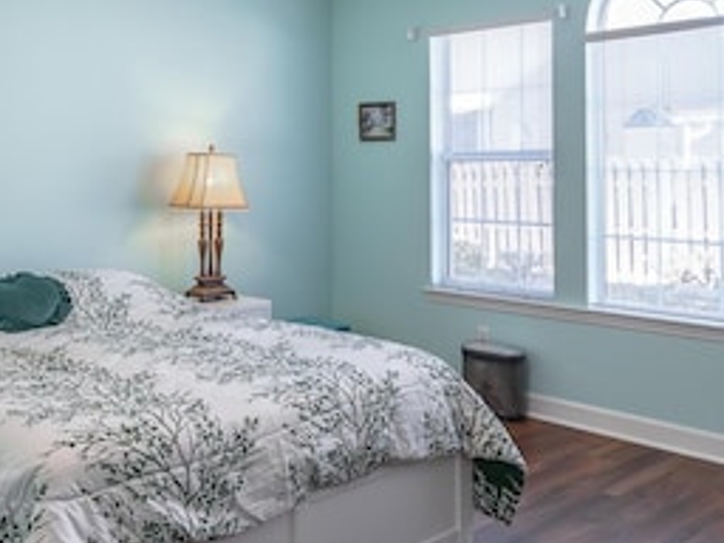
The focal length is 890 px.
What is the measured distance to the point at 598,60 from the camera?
4547mm

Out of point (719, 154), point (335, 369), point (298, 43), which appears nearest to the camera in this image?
point (335, 369)

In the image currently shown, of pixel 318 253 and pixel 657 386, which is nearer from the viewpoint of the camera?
pixel 657 386

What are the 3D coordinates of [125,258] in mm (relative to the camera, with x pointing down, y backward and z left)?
(-73, -4592, 1237)

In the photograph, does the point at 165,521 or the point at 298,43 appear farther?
the point at 298,43

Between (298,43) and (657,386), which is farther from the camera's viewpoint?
(298,43)

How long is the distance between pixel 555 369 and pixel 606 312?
1.41 feet

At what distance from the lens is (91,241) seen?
14.6ft

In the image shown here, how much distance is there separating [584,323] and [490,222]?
0.78 meters

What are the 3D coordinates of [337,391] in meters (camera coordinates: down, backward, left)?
(0.35, -2.81, 0.08)

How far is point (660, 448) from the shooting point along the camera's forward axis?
4.48 metres

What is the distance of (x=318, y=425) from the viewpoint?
2.68 m

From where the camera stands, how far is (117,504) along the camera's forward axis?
86.3 inches

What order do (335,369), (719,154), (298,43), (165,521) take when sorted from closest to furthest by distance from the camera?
(165,521)
(335,369)
(719,154)
(298,43)

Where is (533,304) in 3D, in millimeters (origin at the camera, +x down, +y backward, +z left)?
(147, -4879, -879)

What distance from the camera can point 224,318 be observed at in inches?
155

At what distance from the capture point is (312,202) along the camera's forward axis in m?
5.61

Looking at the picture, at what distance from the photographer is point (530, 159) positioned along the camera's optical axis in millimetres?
4891

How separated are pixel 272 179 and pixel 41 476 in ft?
11.2

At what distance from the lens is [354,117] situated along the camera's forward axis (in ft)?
18.2

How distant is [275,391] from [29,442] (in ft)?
2.48

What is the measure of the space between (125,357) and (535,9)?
2853 mm

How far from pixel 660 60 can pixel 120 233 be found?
9.22 feet
